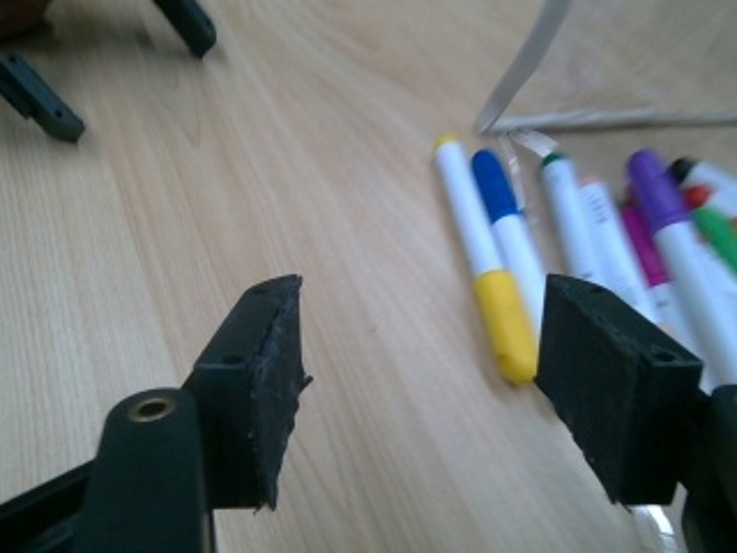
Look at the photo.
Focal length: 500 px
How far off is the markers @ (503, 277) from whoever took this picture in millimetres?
207 mm
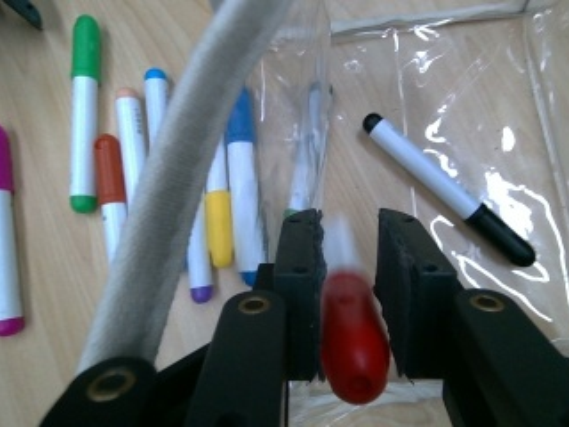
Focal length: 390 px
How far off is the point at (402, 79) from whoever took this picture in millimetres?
261 mm
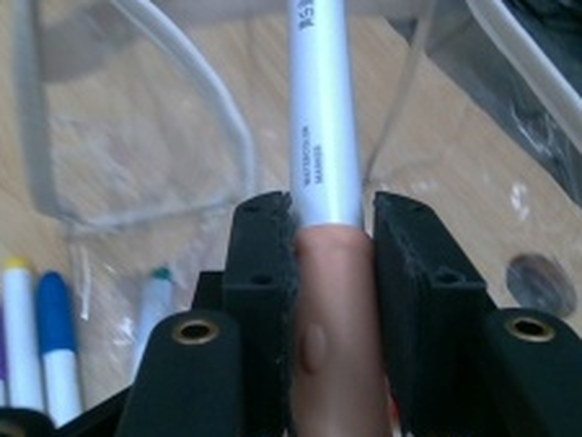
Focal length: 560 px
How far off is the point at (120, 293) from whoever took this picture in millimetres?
316 mm
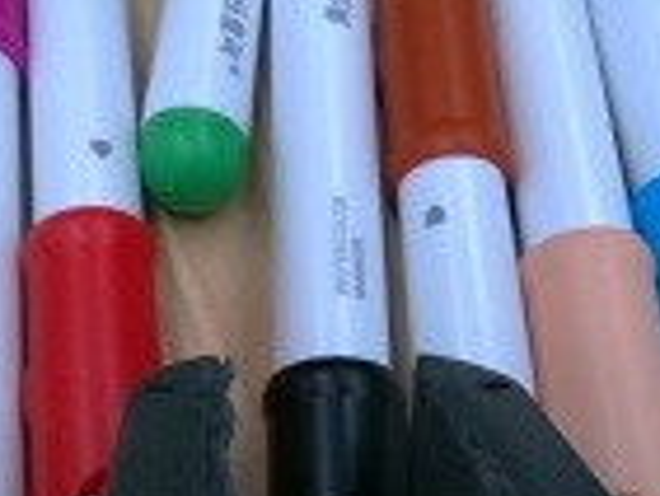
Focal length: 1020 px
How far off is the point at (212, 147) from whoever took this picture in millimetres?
143 mm
